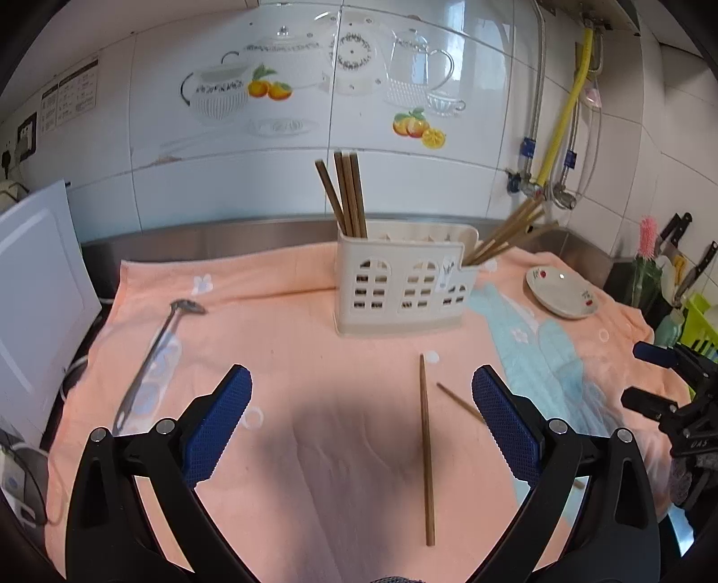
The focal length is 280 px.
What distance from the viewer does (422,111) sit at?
0.375 metres

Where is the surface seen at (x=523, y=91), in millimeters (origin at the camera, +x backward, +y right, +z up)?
(-372, 323, 396)

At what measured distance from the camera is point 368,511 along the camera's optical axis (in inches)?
7.16

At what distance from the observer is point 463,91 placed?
0.362m

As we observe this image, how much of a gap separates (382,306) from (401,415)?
0.137 m

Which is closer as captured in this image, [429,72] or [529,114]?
[429,72]

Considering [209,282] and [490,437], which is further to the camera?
[209,282]

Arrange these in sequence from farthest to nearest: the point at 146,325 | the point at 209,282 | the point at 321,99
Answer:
the point at 209,282 > the point at 321,99 > the point at 146,325

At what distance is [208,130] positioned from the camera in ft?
1.019

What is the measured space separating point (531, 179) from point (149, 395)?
2.524 ft

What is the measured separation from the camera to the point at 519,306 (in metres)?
0.467

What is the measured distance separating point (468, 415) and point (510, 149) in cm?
48.9

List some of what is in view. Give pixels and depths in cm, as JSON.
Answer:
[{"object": "peach towel", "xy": [291, 358], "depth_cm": 32.4}, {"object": "cream holder", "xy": [399, 287], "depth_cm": 33.4}, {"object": "ladle", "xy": [153, 354], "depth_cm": 27.1}]

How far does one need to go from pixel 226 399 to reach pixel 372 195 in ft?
1.356

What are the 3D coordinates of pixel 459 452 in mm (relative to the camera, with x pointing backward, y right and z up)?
(-235, 100, -167)

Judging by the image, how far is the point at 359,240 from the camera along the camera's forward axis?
29.2cm

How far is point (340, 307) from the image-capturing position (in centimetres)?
35.2

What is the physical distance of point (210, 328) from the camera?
0.340m
